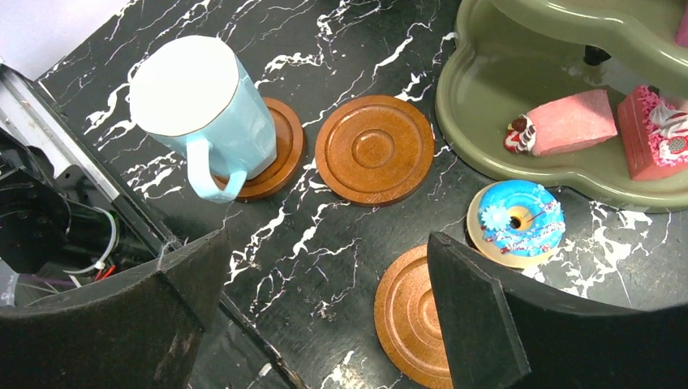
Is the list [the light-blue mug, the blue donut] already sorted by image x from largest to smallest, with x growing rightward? No
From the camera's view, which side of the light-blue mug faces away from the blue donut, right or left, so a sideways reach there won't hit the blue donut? Left
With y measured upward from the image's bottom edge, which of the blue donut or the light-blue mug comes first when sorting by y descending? The light-blue mug
